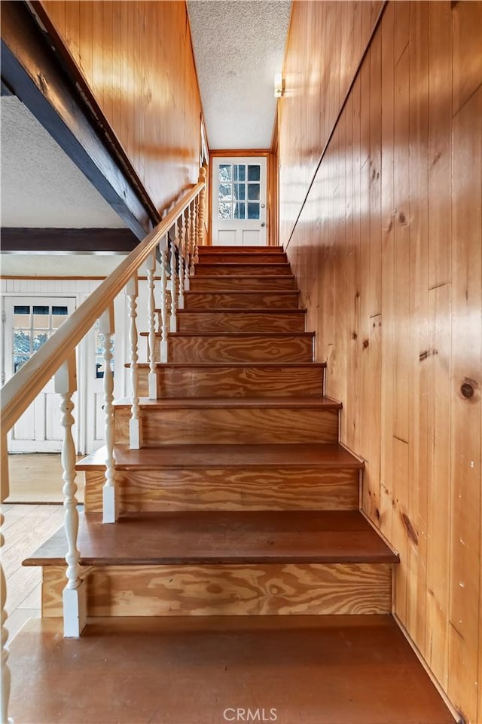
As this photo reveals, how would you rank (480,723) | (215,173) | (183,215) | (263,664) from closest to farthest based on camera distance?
(480,723), (263,664), (183,215), (215,173)

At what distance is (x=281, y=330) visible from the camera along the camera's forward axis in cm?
238

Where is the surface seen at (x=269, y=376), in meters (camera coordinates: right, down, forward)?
(0.14, 0.08, 1.85)

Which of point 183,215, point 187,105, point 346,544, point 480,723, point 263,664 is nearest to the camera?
point 480,723

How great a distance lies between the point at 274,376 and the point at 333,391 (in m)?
0.31

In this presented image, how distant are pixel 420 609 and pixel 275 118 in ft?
17.6

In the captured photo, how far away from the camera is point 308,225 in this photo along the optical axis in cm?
242

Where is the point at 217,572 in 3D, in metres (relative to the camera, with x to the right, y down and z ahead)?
(-0.07, 0.61, 1.04)

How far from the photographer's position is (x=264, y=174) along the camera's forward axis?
5.42 m

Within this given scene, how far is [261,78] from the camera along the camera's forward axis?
157 inches

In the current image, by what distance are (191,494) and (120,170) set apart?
1.42 meters

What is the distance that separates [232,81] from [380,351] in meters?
4.26

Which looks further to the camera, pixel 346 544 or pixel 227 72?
pixel 227 72

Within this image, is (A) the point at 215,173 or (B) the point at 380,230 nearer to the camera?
(B) the point at 380,230

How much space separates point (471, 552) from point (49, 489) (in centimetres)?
362

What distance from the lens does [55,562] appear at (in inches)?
40.1

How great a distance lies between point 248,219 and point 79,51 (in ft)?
14.9

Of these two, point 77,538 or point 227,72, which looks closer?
point 77,538

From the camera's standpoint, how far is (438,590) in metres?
0.82

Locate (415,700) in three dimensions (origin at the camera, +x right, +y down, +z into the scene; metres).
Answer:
(0.38, 0.74, 0.79)

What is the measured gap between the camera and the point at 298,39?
2895mm

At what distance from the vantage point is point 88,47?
3.91 ft

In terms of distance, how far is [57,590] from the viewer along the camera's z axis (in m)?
1.03
